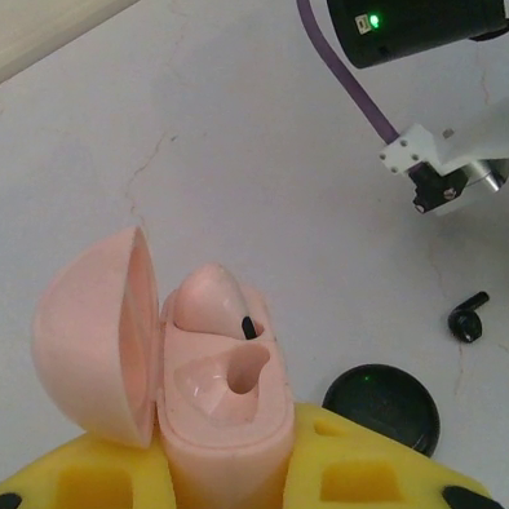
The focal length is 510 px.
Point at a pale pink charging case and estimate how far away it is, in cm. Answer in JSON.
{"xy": [113, 363], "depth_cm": 6.3}
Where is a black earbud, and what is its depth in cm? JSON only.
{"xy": [463, 322], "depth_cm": 24.8}
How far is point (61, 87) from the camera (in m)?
0.483
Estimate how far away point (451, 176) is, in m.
0.242
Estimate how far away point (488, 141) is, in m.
0.227
